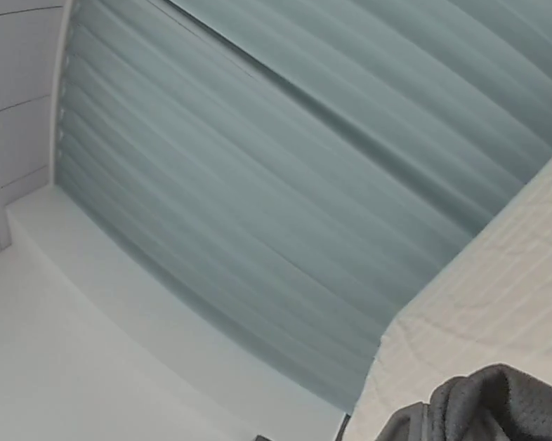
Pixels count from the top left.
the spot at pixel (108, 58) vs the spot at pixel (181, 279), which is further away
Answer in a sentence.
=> My answer is the spot at pixel (181, 279).
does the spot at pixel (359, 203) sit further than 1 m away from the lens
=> Yes
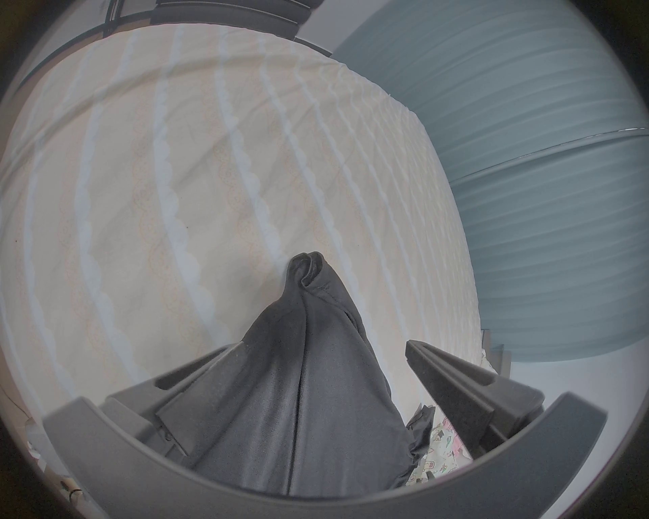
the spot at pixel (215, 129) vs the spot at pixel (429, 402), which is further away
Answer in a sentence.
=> My answer is the spot at pixel (429, 402).
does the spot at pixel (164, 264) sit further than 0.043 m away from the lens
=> Yes
